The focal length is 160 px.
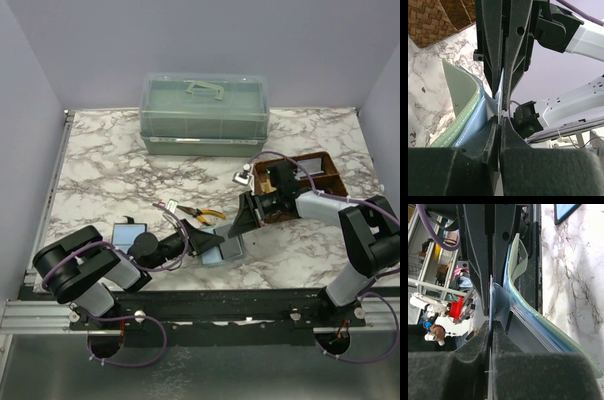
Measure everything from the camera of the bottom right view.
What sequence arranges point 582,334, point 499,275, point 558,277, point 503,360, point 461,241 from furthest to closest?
point 558,277 > point 582,334 > point 461,241 > point 499,275 > point 503,360

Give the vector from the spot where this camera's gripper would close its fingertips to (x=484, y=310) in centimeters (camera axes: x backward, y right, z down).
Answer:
(-0.9, -1.1, -1.2)

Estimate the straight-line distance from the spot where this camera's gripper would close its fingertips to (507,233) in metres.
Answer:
0.093

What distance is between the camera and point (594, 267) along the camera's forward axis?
0.768 ft

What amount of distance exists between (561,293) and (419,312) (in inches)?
100.78

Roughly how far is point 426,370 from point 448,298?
7.934 feet

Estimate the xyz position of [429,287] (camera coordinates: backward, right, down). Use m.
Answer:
(-1.996, -0.969, -0.190)

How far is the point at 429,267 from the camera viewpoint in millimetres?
2194

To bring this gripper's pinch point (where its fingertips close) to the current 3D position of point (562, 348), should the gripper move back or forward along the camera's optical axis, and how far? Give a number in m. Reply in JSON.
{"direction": "back", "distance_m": 0.031}

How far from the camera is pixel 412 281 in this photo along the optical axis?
1880mm

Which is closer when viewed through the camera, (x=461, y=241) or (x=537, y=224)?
(x=461, y=241)

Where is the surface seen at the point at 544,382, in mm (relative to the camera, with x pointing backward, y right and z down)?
(-30, 7, 15)

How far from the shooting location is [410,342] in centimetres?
103.4

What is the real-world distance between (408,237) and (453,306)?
62.65 inches

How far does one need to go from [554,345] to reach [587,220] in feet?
0.798

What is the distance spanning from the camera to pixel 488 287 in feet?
0.532

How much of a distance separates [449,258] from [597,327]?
2322 mm

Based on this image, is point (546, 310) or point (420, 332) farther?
point (420, 332)

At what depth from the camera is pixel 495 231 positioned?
0.161 m

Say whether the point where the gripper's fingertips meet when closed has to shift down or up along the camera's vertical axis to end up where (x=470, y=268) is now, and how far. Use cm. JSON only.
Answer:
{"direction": "up", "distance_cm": 6.4}

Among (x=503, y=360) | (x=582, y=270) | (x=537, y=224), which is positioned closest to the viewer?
(x=503, y=360)

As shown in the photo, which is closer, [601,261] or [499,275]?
[499,275]

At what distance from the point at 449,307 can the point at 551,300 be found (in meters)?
0.923

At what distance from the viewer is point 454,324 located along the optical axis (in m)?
1.224

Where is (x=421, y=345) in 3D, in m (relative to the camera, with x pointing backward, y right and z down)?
(-1.036, -0.558, 0.292)

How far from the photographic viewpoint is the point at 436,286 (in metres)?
1.994

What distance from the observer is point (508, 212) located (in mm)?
158
